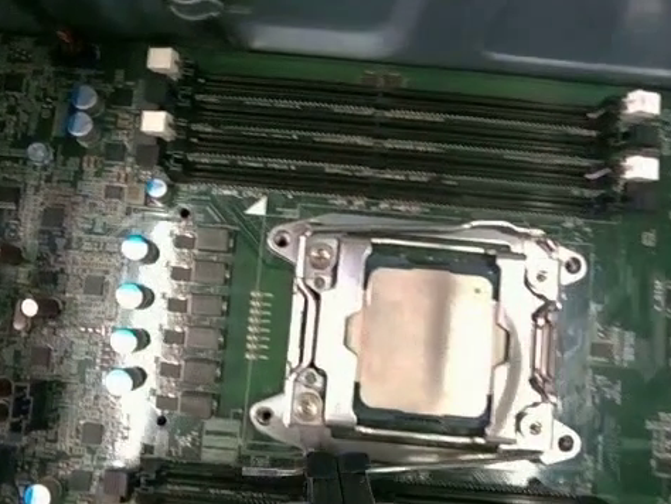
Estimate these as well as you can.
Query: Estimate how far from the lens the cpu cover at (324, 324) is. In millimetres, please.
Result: 173 millimetres
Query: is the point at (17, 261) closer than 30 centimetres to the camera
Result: yes
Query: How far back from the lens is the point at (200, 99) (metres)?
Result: 0.180 metres
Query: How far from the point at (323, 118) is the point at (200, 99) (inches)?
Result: 1.6 inches
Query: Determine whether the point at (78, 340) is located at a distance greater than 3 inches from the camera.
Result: yes
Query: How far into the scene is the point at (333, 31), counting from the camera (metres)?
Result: 0.183 metres
